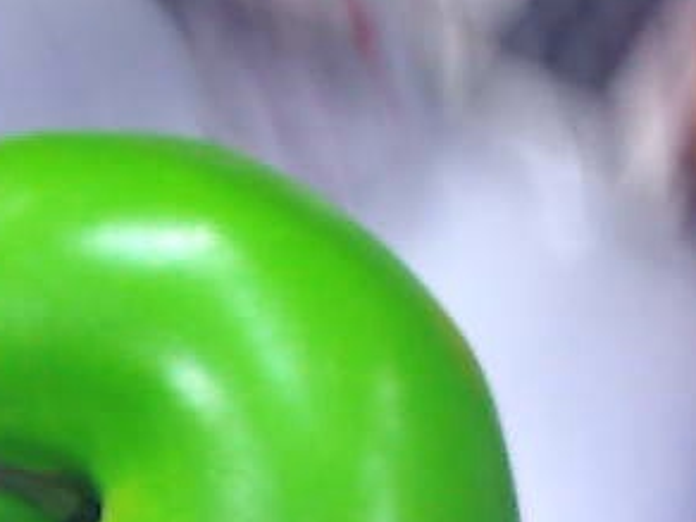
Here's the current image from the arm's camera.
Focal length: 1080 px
For the spot at (566, 251) and the green apple at (113, 456), whose distance to the camera is larger?

the spot at (566, 251)

Looking from the camera, how much further away is the spot at (368, 127) than the spot at (13, 210)?

0.311 m

Depth of the spot at (465, 406) from the viewer?

0.096 m

Tell me how far into the scene the spot at (39, 51) sits, measured from the camera.

0.440 m

Find the distance between the spot at (389, 318) and the camera.

0.094 m

